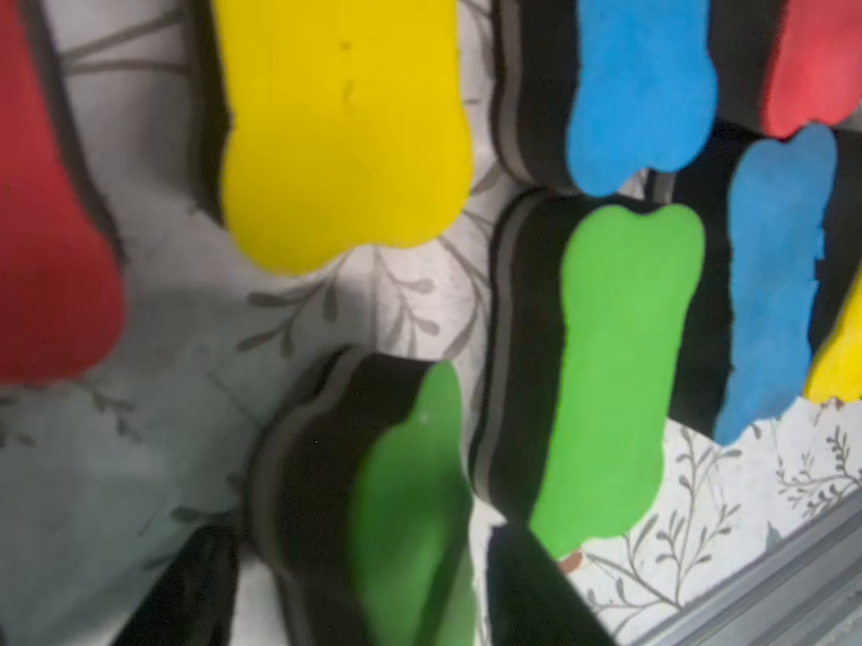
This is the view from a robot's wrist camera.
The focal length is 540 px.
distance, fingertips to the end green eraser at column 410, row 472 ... 2.3 cm
